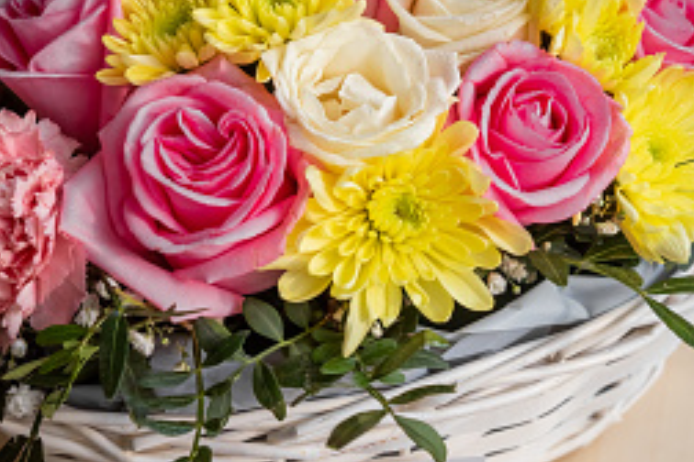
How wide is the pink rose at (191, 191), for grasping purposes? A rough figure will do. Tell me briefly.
Somewhere near 63 mm.
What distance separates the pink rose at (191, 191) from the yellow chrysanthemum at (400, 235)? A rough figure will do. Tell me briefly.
Around 55 mm, point to point.
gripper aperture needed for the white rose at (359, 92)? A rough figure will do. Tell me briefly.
Probably around 46 mm.
